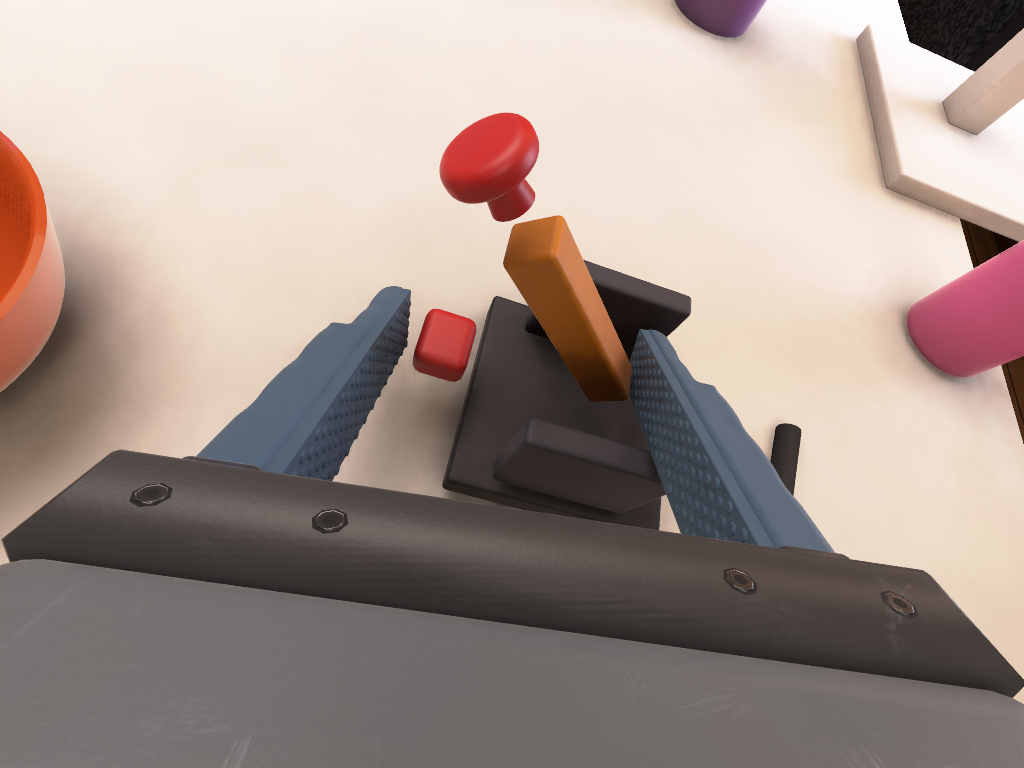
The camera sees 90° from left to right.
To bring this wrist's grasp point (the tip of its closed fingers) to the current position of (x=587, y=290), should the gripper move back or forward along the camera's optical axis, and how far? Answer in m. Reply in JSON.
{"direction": "back", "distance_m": 0.054}

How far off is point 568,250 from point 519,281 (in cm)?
1.6

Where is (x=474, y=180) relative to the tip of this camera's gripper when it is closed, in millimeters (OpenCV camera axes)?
(-12, -25, -97)

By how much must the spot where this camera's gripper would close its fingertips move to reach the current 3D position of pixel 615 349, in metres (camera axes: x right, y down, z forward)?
(0.032, 0.007, -0.030)

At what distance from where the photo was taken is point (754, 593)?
7.2 cm

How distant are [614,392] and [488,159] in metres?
0.10

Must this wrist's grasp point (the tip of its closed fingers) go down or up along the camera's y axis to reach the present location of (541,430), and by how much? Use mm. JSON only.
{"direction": "down", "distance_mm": 34}

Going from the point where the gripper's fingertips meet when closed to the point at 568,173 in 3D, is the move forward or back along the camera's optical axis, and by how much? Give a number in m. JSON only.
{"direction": "forward", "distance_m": 0.098}

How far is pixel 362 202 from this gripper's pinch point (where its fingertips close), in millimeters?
118

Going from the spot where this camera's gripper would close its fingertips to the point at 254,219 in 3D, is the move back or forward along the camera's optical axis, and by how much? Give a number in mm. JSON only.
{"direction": "forward", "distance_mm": 31}

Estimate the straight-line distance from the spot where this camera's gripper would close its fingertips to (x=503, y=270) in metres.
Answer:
0.07

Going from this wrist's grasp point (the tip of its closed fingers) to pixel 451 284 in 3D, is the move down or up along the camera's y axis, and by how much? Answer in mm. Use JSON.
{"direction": "up", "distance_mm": 30}

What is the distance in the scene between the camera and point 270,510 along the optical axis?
0.233 ft

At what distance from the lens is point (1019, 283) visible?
0.27m

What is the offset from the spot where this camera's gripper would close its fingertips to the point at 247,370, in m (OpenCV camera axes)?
(-0.111, 0.013, 0.002)

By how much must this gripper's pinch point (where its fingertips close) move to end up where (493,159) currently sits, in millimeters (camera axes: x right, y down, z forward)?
(-8, -29, -98)

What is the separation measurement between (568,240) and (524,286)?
1.7cm

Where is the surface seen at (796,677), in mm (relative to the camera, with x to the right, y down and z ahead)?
(33, 35, 61)

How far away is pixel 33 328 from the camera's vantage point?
0.16 metres

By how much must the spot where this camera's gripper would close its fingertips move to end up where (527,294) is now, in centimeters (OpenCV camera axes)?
(0.1, -0.7, -6.0)
